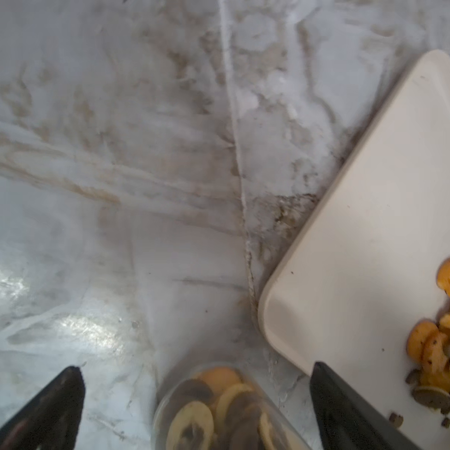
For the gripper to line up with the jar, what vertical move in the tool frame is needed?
down: 2.3 in

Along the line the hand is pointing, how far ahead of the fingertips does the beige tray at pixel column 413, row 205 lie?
about 6.4 in

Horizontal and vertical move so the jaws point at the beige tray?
right: 8.0 in; up: 0.1 in

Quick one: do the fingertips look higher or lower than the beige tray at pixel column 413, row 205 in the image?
lower

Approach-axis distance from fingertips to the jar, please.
about 0.8 in

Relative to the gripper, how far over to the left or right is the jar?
right: 0.4 in

